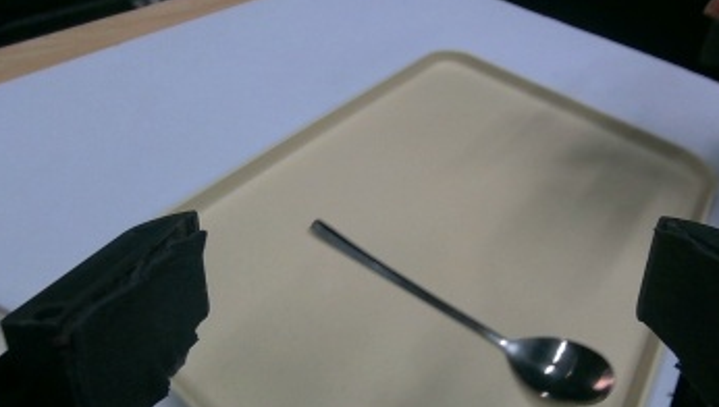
From the look of it, the spoon near (429, 300) is 25cm from the camera.
The tray near (501, 175) is at a depth of 33cm.
The spot at (94, 84) lies at roughly 38cm from the camera.
The camera is separated from the spot at (464, 69) by 44cm.
